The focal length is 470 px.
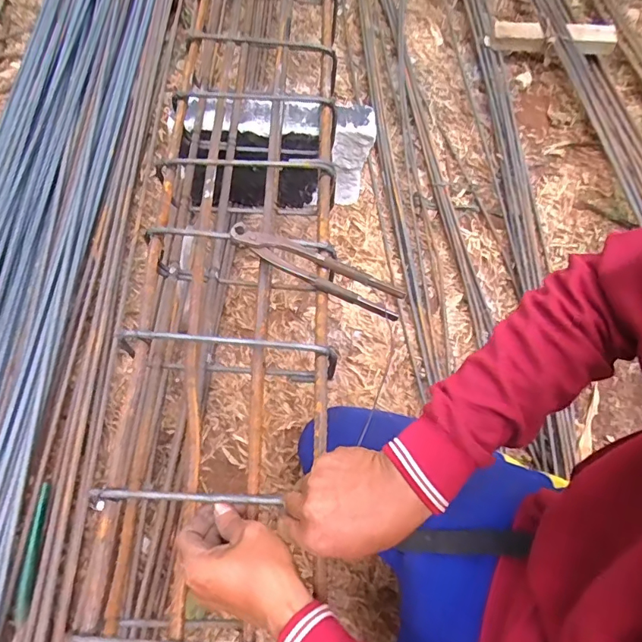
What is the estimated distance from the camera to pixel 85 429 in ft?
2.552

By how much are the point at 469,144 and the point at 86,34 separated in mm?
963

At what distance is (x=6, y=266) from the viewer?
32.99 inches

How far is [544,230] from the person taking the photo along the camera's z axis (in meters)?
0.940

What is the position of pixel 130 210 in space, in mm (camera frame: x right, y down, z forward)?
(-384, -222, 949)

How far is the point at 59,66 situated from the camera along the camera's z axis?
3.639 ft

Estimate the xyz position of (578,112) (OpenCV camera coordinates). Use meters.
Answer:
(0.554, -0.448, 1.015)

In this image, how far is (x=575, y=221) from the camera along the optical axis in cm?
93.4

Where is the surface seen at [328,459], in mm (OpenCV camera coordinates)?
(6, 115, 392)

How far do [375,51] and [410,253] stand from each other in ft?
1.799

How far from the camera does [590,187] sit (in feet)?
3.103

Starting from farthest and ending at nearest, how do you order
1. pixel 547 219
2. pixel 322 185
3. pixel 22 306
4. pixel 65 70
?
pixel 65 70
pixel 547 219
pixel 22 306
pixel 322 185

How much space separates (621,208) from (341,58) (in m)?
0.716

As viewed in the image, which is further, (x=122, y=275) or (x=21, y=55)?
(x=21, y=55)

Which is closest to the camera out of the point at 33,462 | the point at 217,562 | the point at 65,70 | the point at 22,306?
the point at 217,562

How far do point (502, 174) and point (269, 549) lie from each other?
35.29 inches

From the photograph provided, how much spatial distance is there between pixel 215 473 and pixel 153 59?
3.080 feet

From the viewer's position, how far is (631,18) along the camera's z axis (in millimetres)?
1135

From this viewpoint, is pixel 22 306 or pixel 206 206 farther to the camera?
pixel 22 306

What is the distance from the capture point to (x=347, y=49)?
114.2cm

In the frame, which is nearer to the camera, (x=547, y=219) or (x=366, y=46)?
(x=547, y=219)

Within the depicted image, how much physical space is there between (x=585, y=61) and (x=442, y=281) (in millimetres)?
598

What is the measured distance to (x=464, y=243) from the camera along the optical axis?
0.965 metres
